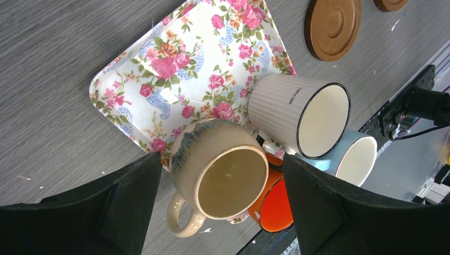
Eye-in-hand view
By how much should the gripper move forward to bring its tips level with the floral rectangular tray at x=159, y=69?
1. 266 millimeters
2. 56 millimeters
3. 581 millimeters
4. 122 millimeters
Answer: 4
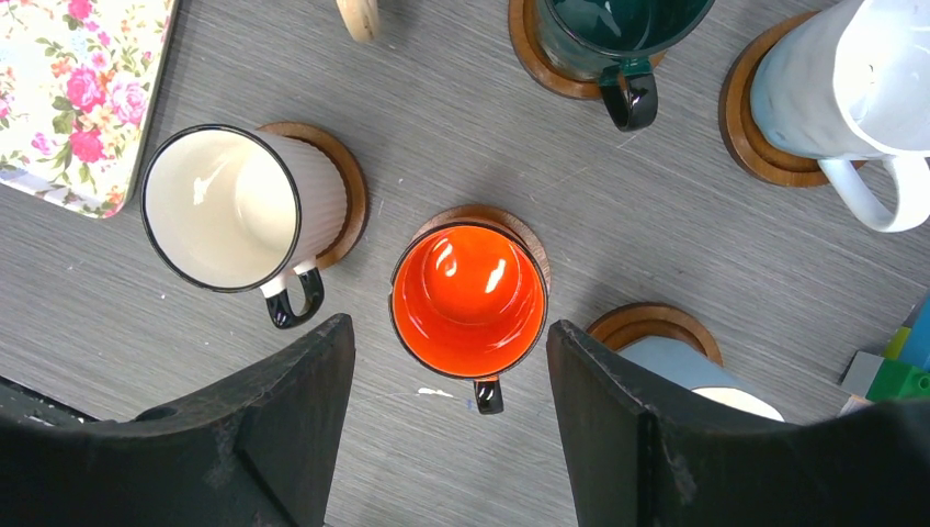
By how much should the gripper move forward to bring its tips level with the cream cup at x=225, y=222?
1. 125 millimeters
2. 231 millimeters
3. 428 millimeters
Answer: 1
